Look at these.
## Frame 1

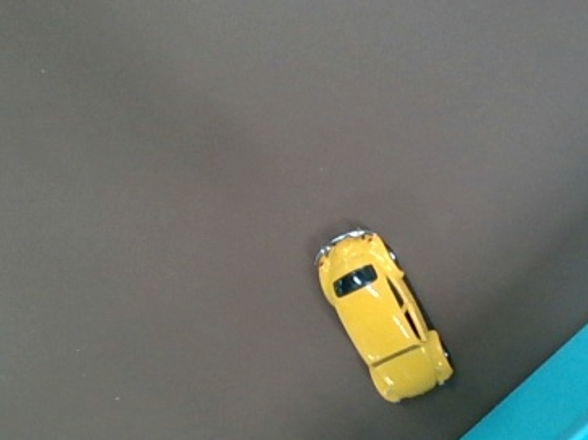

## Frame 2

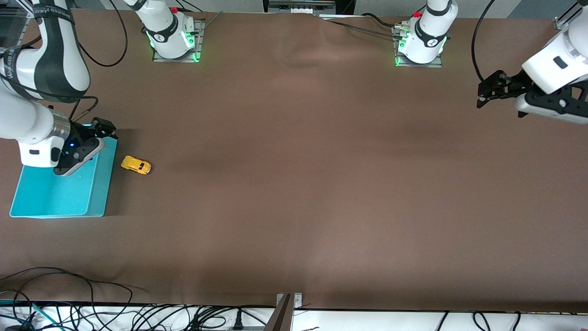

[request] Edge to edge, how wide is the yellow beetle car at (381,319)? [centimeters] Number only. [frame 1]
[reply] 4.7
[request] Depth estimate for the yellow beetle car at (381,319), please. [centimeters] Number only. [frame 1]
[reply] 35.6
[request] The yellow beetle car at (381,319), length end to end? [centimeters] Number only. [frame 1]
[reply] 10.7
